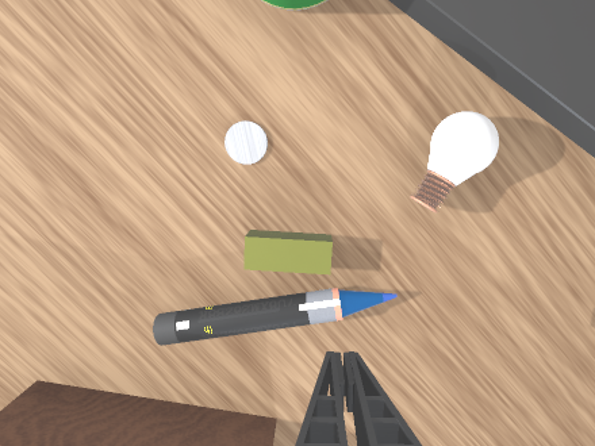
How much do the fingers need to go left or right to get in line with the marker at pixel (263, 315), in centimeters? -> 3.8 cm left, more or less.
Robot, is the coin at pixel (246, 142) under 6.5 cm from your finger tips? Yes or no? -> No
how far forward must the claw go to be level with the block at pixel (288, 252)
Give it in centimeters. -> Approx. 7.1 cm.
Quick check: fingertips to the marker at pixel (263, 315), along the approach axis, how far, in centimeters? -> 7.1 cm from the fingertips.
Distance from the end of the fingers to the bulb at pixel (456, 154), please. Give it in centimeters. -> Around 11.1 cm, I'd say.
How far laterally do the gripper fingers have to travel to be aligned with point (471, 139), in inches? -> 2.5 in right, more or less.
